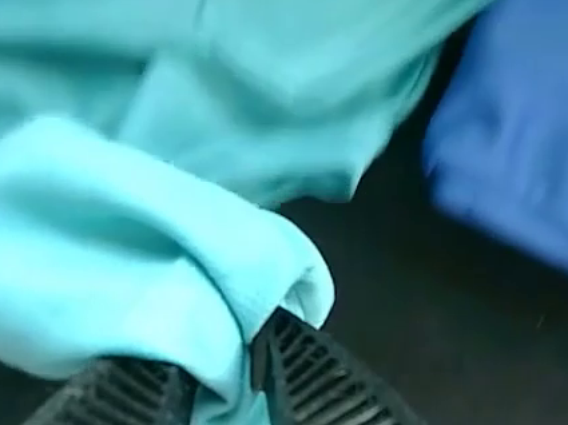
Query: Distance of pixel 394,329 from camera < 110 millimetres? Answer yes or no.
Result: no
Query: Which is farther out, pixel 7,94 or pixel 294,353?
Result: pixel 7,94
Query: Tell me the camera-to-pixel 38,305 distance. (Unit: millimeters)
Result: 115
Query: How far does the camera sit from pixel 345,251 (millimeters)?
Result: 240
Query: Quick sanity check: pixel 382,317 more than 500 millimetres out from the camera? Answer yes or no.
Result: no
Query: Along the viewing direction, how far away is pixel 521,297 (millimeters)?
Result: 246
